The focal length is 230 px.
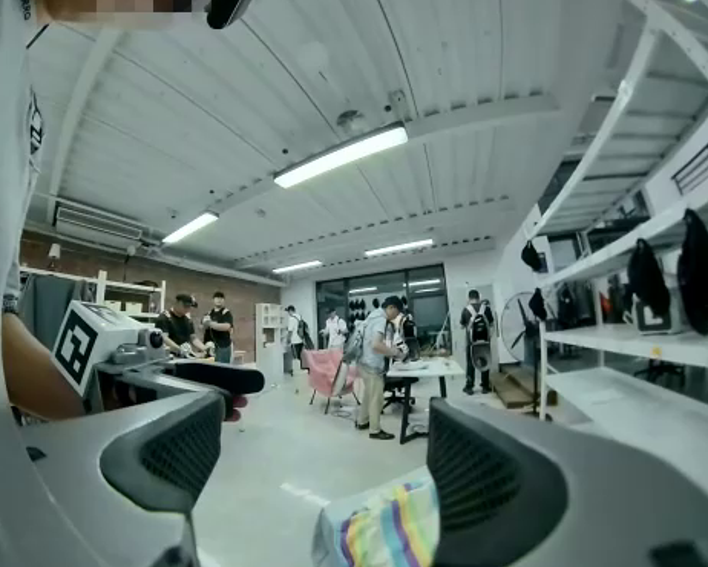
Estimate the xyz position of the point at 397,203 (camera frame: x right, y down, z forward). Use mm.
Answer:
(649, -1168, 3302)

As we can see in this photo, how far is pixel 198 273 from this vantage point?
419.8 cm

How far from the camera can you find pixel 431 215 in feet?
12.262

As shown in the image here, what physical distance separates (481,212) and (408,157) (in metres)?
1.851

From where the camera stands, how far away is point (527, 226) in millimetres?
4530

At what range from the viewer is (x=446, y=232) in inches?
173.88

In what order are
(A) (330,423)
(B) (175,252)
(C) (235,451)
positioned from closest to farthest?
(C) (235,451) < (A) (330,423) < (B) (175,252)

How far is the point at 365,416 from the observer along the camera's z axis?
2392 mm

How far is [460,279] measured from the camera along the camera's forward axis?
496.9 cm

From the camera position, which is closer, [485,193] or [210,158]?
[210,158]

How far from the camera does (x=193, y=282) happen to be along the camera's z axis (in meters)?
4.078

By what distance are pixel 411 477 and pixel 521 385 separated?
3.291 metres

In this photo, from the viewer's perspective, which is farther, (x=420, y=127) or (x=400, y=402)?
(x=400, y=402)

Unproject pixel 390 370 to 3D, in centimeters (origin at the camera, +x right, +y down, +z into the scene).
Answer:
(37.9, 87.8, 228.9)

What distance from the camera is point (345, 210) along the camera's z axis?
3.418m

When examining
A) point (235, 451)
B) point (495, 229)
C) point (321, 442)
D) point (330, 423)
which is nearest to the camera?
point (235, 451)

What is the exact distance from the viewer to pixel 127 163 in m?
1.608

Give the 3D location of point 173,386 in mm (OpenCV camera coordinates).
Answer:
(-128, 75, 128)

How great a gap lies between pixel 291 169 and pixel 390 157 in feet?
3.574

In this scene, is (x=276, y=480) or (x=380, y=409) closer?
(x=276, y=480)

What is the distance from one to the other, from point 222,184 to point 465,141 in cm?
273.3

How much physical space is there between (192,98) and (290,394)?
4.323m

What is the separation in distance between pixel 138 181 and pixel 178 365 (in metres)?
3.159
